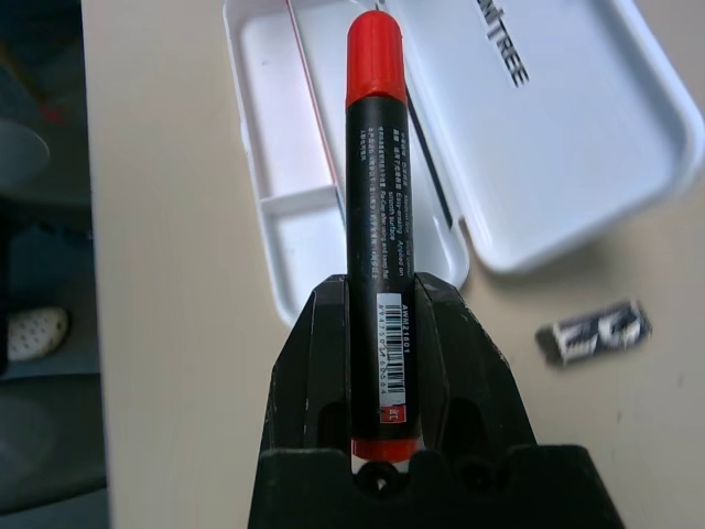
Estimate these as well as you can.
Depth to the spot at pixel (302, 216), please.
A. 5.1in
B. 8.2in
B. 8.2in
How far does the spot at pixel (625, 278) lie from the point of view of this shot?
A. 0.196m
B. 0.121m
A. 0.196m
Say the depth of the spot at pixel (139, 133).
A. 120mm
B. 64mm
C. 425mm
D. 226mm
D. 226mm
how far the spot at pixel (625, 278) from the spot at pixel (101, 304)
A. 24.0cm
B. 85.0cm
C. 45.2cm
A. 24.0cm
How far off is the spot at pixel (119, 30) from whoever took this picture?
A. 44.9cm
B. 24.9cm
B. 24.9cm
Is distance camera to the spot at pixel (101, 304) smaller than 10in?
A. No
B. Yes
B. Yes
